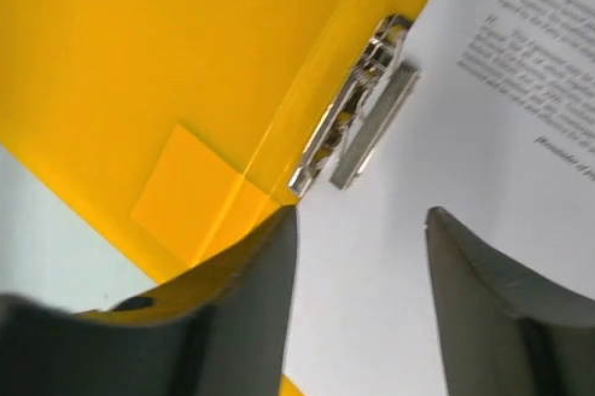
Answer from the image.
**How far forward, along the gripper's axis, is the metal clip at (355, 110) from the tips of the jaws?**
Around 84 mm to go.

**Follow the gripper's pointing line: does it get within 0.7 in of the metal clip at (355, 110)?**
No

